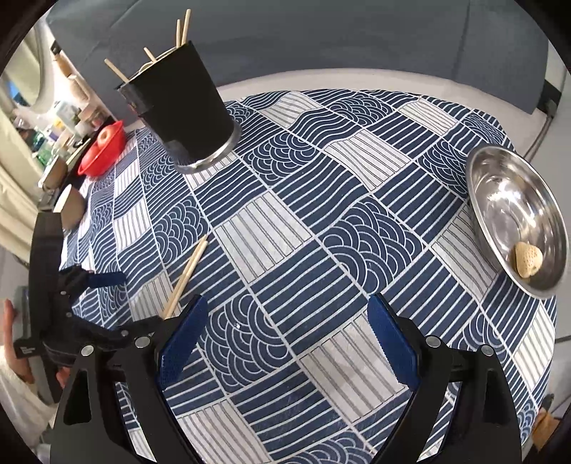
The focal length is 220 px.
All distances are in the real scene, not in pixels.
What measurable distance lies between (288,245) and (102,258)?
0.300m

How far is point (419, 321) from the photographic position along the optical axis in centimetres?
14.1

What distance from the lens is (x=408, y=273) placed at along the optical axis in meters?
0.160

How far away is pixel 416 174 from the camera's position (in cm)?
19.6

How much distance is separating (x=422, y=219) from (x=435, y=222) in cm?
1.5

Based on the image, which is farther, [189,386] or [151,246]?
[151,246]

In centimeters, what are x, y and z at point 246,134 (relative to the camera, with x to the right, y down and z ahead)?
(-5.5, -14.7, 28.6)

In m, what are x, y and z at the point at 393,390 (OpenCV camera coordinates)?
(0.083, 0.117, 0.122)

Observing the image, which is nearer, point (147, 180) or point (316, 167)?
point (316, 167)

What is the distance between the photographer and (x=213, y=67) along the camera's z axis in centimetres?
34.6

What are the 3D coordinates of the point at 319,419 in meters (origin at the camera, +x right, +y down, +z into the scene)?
(0.027, 0.141, 0.126)

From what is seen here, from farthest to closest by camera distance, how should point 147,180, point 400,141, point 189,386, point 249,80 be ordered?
point 249,80
point 147,180
point 400,141
point 189,386

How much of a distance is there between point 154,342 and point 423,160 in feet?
0.913

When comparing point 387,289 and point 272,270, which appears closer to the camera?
point 387,289

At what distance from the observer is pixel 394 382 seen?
0.411ft

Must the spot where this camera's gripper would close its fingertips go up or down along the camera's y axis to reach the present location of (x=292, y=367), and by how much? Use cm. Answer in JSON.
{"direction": "down", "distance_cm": 6.5}

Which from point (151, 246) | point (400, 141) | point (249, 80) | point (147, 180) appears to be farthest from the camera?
point (249, 80)

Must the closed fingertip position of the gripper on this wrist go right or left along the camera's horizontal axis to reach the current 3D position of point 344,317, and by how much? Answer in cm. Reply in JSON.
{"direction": "right", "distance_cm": 4.5}

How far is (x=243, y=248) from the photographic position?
20.7 cm

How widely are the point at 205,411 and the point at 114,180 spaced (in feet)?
1.511

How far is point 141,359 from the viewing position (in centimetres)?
5.9

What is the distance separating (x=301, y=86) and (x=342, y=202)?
271 millimetres

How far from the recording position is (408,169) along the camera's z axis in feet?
0.660

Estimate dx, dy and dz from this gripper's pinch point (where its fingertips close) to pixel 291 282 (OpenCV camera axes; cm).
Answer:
(0.4, 0.1, 5.3)

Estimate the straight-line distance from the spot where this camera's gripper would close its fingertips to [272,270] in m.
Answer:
0.063

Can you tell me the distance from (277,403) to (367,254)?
0.476 ft

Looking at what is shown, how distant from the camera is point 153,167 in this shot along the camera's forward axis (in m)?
0.319
